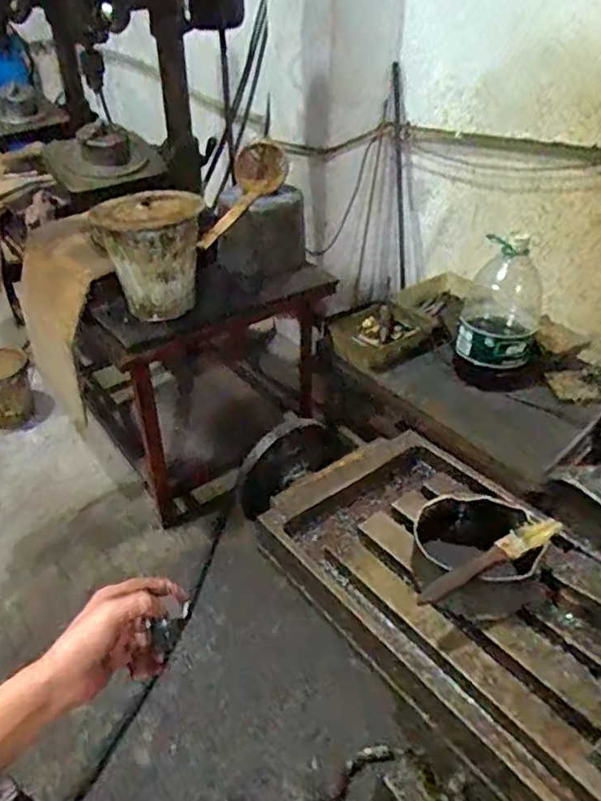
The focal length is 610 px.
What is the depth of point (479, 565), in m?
0.501
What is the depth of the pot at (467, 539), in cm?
56.6
